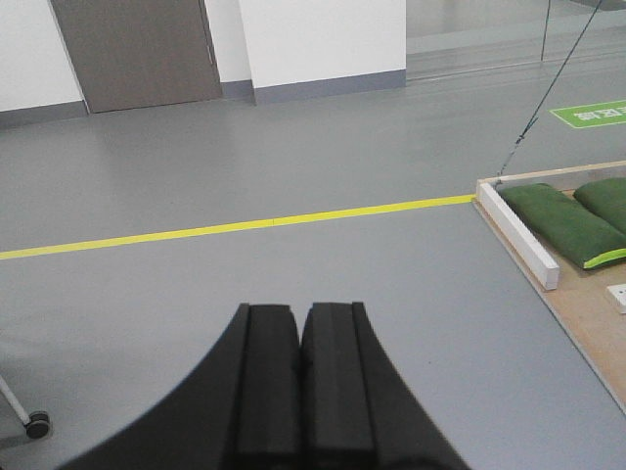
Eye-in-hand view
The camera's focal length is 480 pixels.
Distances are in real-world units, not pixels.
| the spot at (514, 272) distance from the spot at (425, 293) | 0.3 m |
| camera depth of the spot at (52, 133) | 3.0 m |
| the spot at (570, 181) vs the spot at (514, 272) nearer | The spot at (514, 272) |
| distance to the spot at (290, 136) minus distance to the spot at (357, 247) | 0.9 m |
| farther item, the spot at (308, 409) vs the spot at (425, 293) | The spot at (425, 293) |
